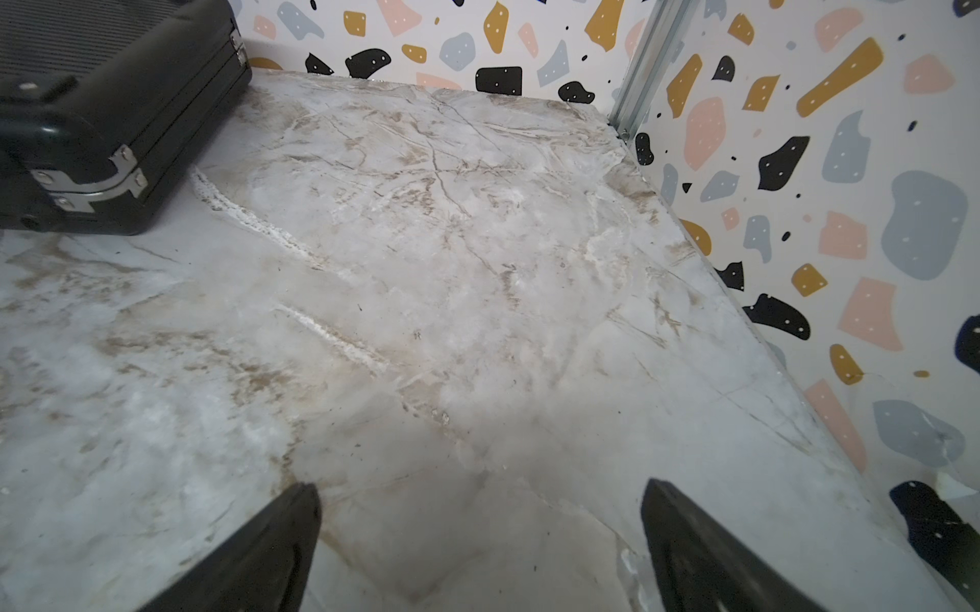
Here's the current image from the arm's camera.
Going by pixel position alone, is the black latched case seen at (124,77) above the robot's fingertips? Yes.
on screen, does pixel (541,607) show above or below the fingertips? Below.
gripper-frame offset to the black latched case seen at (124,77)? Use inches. Left 7.4 inches / up 4.2 inches / forward 5.6 inches.
